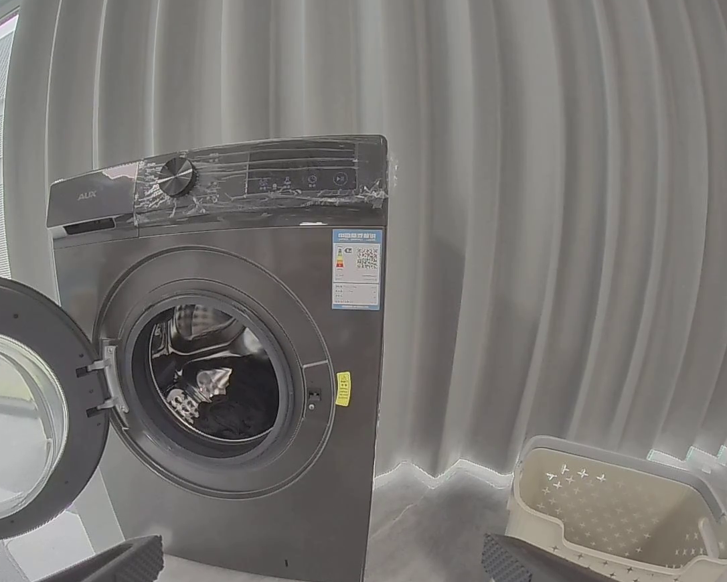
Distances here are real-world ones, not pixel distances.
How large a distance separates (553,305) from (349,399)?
2.324 ft

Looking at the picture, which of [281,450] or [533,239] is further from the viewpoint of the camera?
[533,239]

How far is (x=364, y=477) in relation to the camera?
52.0 cm

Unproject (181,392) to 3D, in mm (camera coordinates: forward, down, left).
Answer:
(626, 198, 371)

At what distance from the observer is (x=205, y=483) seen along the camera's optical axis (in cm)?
53.9

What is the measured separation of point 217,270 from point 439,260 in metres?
0.61

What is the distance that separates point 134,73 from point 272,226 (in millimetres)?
837

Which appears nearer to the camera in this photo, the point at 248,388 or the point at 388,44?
the point at 248,388

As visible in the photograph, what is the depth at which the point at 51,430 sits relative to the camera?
402 millimetres

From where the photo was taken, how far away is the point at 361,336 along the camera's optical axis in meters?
0.49

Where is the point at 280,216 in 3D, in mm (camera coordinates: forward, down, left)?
(470, -103, 111)

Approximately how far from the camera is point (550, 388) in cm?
95.6

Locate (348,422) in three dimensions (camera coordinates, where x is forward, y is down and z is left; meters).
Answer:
(0.507, 0.201, 0.021)

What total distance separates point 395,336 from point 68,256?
779 millimetres

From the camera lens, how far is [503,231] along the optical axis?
94.1 centimetres

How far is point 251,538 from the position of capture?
54.9cm

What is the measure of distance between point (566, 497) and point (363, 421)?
18.80 inches

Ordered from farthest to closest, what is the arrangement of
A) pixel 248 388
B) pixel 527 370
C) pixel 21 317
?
1. pixel 527 370
2. pixel 248 388
3. pixel 21 317

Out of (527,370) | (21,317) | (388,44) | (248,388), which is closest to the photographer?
(21,317)

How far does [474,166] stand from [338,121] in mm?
364

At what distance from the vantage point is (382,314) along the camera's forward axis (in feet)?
1.60

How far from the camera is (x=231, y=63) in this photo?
84.4 cm

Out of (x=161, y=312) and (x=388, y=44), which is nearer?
(x=161, y=312)
